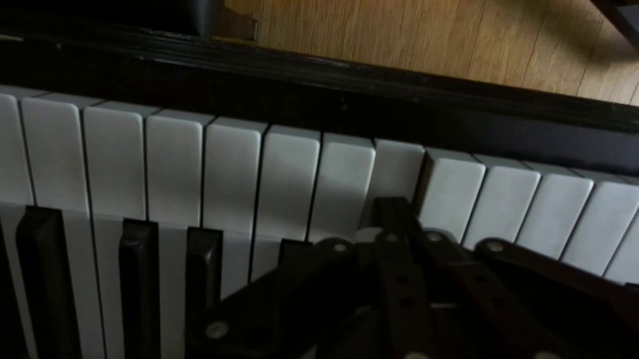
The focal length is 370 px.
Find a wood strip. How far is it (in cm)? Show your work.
Position in the image: (566, 36)
Opposite edges: (534, 45), (587, 63)
Span in the image = √((587 - 534)² + (63 - 45)²) = 56 px
Physical span ≈ 13.2 cm
Depth = focal length × physical span / span in the image = 370 × 13.2 / 56 = 87.2 cm
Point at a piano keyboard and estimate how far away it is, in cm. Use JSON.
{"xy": [158, 197], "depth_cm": 15.6}
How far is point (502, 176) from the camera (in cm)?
15.4
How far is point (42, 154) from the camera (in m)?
0.15
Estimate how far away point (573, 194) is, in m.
0.16
